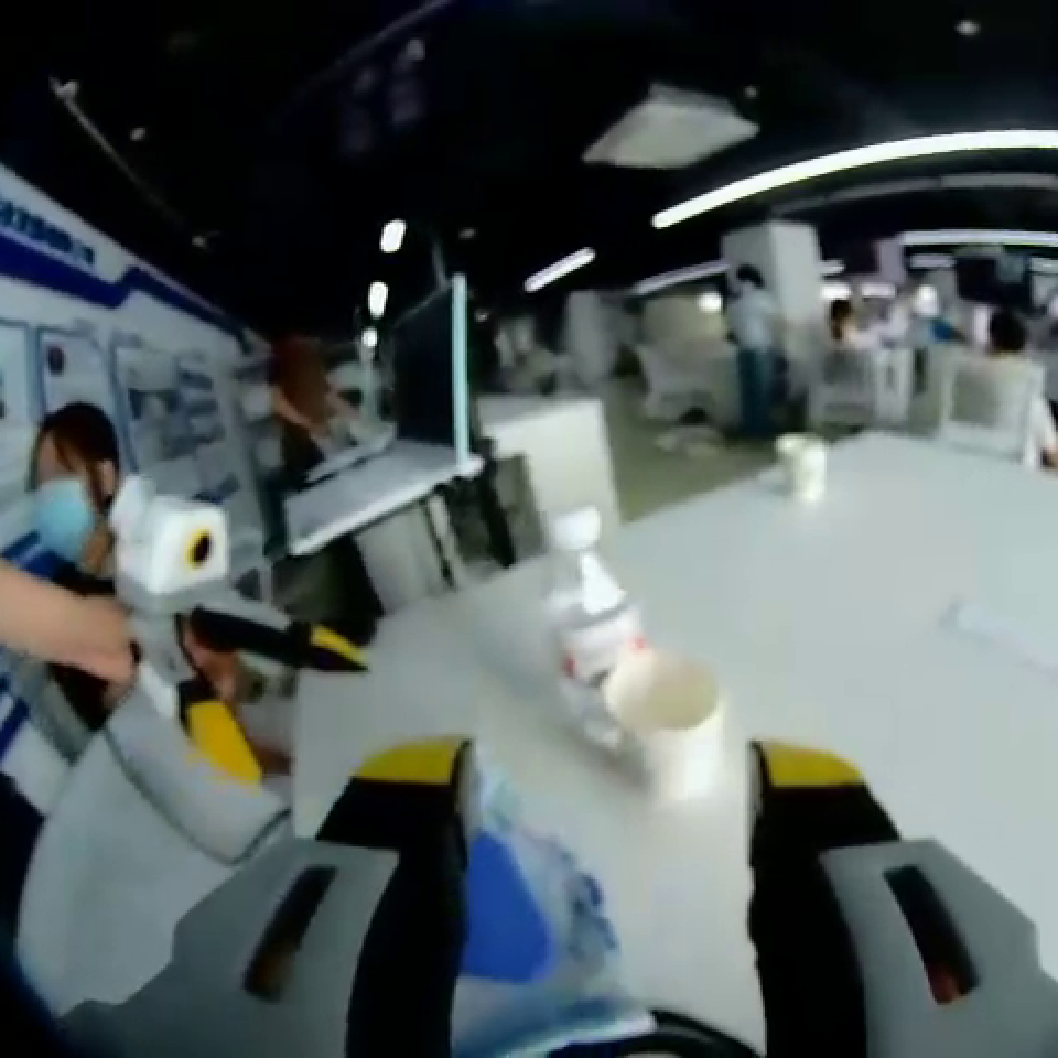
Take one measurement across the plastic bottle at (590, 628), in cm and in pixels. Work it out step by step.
Physical span ≈ 5.1 cm
Opposite edges: (557, 635), (639, 619)
Span in pixels = √((639 - 557)² + (635 - 619)²) = 84 px
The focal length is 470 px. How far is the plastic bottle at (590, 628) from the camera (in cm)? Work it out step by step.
Distance from the camera = focal length · physical span / span in pixels = 470 · 5.1 / 84 = 28.5 cm
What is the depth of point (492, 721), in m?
0.360
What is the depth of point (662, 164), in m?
2.654
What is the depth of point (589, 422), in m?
2.037
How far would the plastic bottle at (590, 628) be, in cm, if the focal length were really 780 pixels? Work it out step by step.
Distance from the camera = focal length · physical span / span in pixels = 780 · 5.1 / 84 = 47.4 cm
